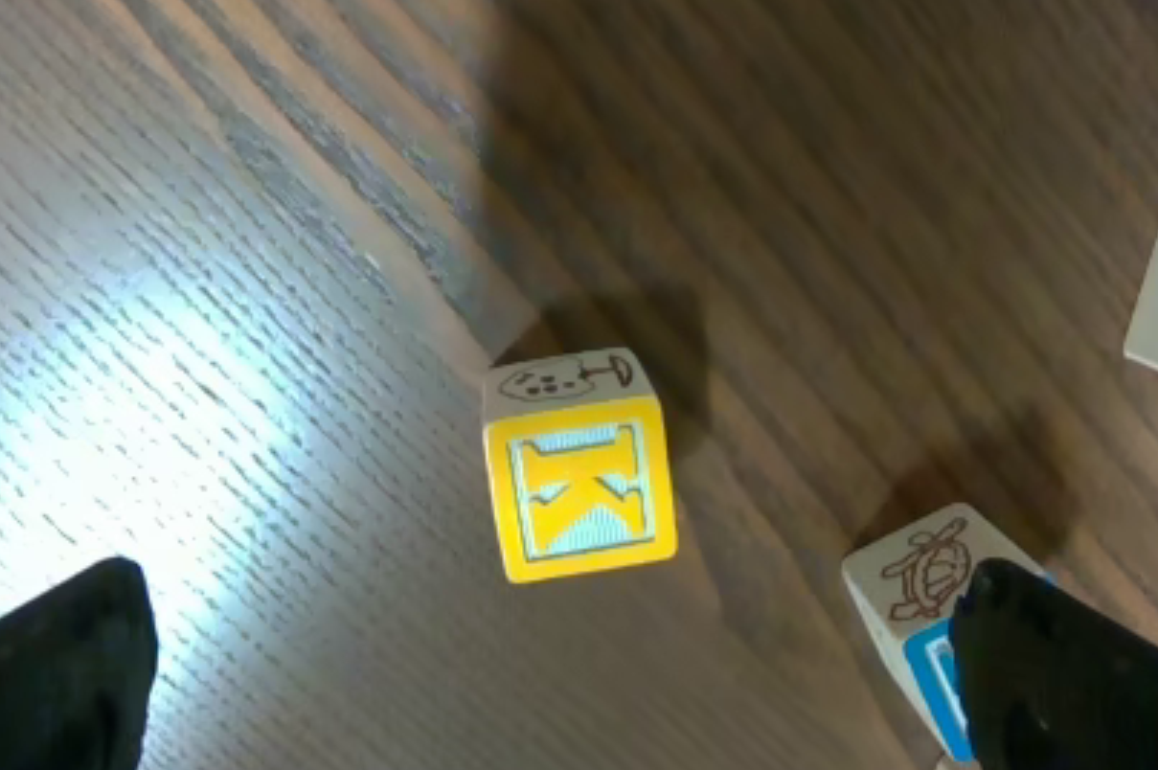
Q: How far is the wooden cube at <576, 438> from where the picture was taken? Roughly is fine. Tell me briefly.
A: Along the camera's viewing axis, the wooden cube at <576, 438> is 15 cm out.
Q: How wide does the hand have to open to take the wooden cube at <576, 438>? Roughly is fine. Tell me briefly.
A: The true width of the wooden cube at <576, 438> is 3 cm.
